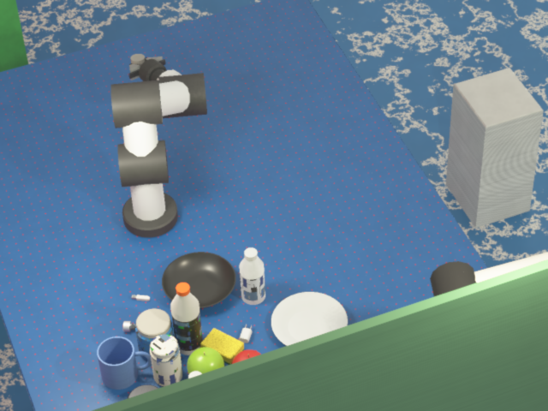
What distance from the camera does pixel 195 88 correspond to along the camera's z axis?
11.946 feet

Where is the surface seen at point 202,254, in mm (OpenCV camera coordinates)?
(-173, 119, 3556)

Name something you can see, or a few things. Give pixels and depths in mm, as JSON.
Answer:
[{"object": "mug", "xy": [119, 362], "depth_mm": 3368}, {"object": "bottle", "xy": [186, 320], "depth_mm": 3292}]

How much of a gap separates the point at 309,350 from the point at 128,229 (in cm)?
110.8

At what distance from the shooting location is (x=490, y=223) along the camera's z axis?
15.254 ft

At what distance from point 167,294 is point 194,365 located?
9.99 inches

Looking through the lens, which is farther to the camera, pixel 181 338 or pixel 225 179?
pixel 225 179

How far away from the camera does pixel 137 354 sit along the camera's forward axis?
3.293m

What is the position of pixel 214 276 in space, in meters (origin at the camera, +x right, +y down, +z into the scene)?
(-0.143, 0.172, 3.539)

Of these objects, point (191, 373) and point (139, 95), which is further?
point (139, 95)

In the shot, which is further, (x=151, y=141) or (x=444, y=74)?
(x=444, y=74)

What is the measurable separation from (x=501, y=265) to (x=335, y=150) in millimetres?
903

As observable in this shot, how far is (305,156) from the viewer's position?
150.55 inches

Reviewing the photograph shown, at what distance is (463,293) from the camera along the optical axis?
2.716 metres

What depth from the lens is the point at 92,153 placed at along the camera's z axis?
3.855m

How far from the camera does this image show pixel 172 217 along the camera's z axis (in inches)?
143.29

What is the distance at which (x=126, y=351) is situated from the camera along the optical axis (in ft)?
10.964

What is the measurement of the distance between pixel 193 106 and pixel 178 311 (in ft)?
1.997
